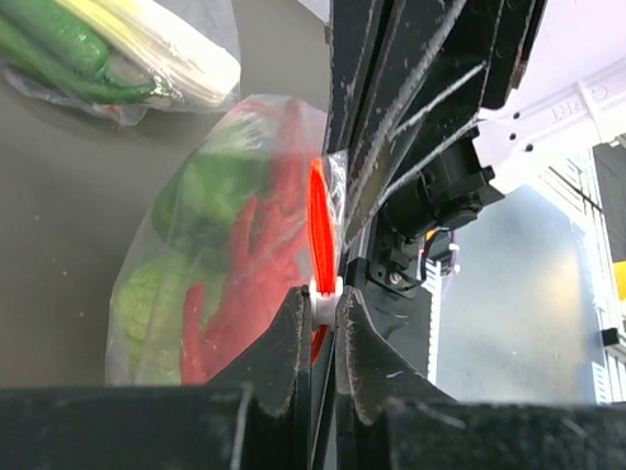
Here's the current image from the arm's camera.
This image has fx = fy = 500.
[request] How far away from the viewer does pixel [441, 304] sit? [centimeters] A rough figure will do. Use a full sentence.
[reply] From the viewpoint of this photo, pixel [441, 304] is 61 cm away.
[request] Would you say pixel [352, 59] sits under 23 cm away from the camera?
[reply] yes
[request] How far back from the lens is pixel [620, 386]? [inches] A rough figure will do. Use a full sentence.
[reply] Pixel [620, 386] sits 31 in from the camera.
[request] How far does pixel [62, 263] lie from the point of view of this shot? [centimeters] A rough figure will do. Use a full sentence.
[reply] The depth of pixel [62, 263] is 37 cm.
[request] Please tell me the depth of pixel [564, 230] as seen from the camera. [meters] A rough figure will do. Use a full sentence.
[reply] Pixel [564, 230] is at a depth of 0.89 m.
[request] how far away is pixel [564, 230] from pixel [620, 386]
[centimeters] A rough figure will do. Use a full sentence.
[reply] The 3D distance between pixel [620, 386] and pixel [564, 230] comes to 28 cm.
